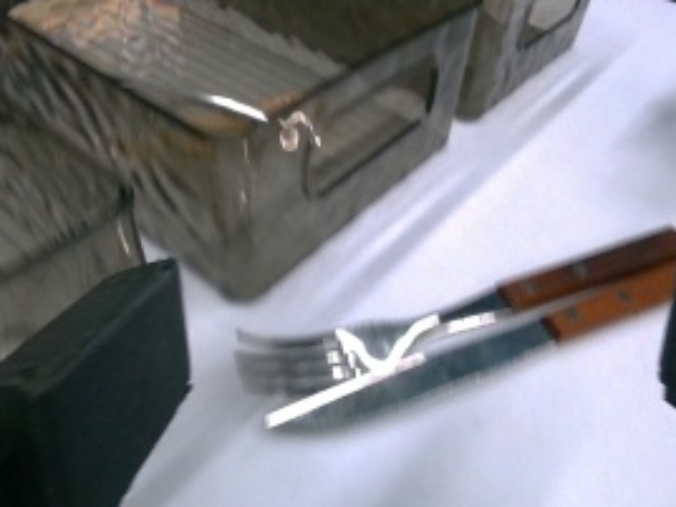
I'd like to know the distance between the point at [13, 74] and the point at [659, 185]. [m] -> About 0.302 metres.
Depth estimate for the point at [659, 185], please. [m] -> I'd say 0.275 metres.
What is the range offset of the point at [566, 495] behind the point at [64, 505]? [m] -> The point at [566, 495] is farther by 0.103 metres.
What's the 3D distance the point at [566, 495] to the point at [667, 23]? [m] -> They're about 0.404 metres apart.
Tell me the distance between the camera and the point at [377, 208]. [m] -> Approximately 0.251 metres.
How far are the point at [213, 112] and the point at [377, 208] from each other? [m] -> Looks like 0.109 metres.
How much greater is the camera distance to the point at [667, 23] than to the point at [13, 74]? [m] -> Close to 0.194 metres.
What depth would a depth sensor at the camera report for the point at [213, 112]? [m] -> Depth: 0.294 metres.
